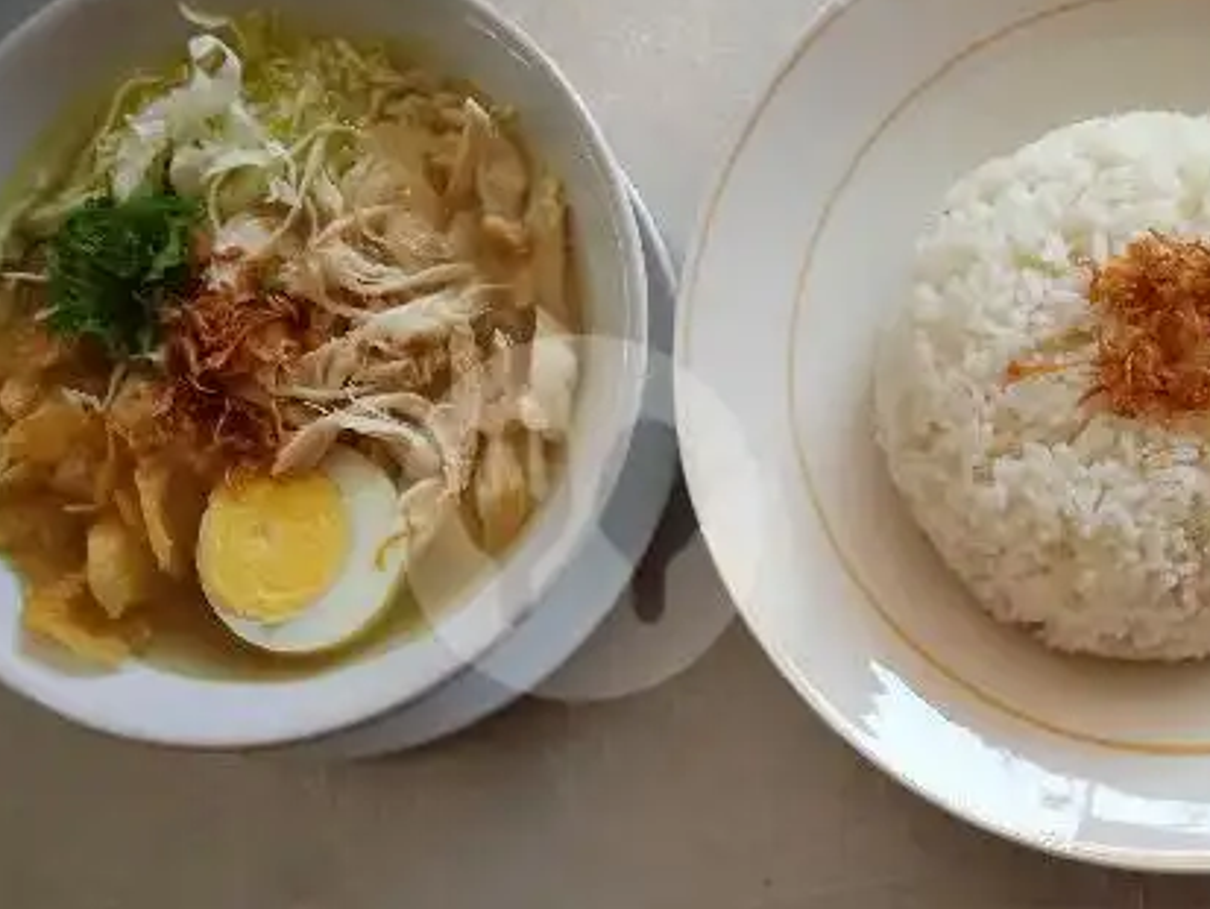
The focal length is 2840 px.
Measured from the camera, the fried shallot topping at (1170, 324) is sixty-one centimetres away.
Measured from the camera, the egg white is sixty-five centimetres away.
Measured from the camera, the boiled egg half is sixty-six centimetres away.
Measured from the camera, pixel (1129, 755) is sixty-one centimetres away.
Measured from the camera, the egg yolk is sixty-six centimetres away.
Measured from the camera, pixel (326, 51) is sixty-eight centimetres away.
